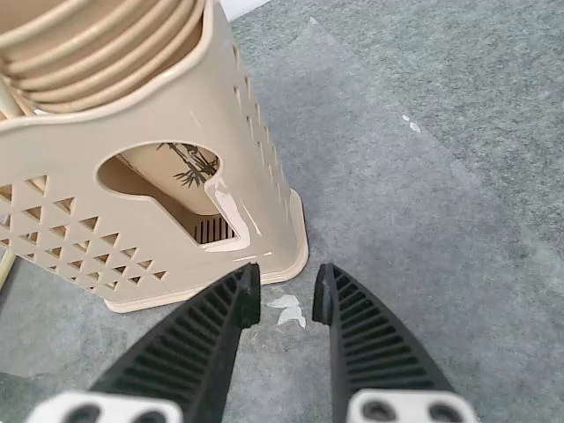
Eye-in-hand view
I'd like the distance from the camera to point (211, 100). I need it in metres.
Close to 0.138 metres.
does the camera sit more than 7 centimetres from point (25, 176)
Yes
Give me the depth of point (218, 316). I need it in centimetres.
It's roughly 10.5 centimetres from the lens.
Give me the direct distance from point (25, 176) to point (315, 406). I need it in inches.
~6.8 inches
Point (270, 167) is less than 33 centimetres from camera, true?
Yes
